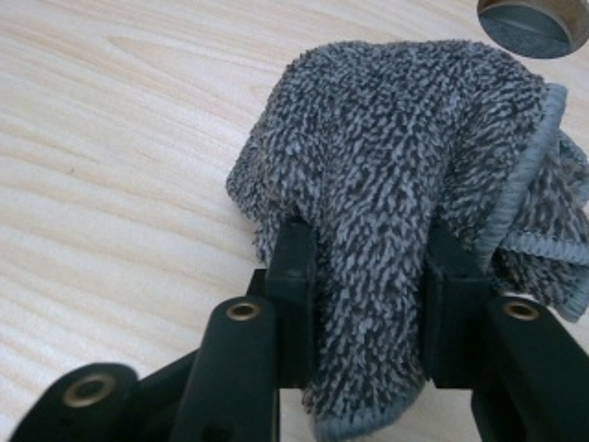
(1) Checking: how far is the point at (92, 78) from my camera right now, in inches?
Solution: 7.1 in
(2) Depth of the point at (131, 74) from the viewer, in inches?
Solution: 7.0 in
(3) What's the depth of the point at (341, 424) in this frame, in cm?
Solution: 7.8 cm
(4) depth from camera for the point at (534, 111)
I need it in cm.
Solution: 8.0 cm
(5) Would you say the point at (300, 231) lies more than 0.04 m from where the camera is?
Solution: yes
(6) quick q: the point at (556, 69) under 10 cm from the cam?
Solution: no
